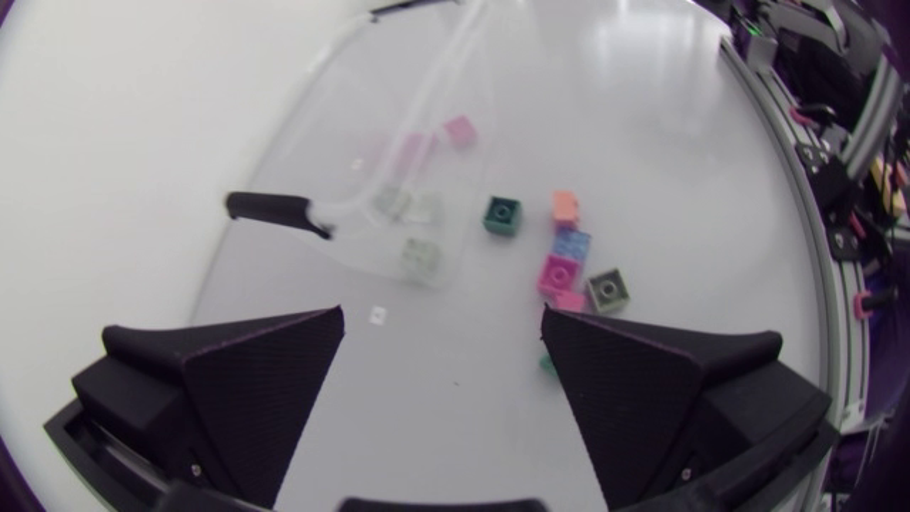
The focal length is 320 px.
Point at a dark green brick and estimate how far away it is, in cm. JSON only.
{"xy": [501, 214], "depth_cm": 32.0}
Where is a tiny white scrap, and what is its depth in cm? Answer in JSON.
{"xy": [380, 313], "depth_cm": 32.6}
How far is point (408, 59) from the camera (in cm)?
35.9
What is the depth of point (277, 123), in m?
0.608
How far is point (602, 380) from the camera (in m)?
0.066
